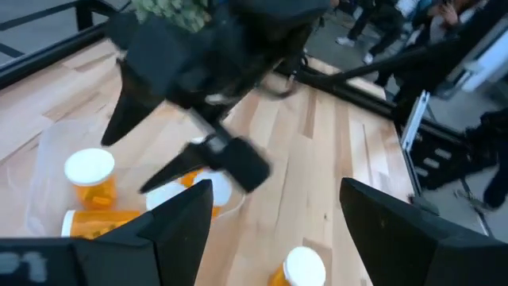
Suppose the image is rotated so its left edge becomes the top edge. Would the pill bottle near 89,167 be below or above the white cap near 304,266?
Above
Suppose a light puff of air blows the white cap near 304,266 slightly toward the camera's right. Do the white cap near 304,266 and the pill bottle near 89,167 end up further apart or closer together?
Further apart
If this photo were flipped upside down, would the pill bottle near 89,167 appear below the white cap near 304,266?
Yes
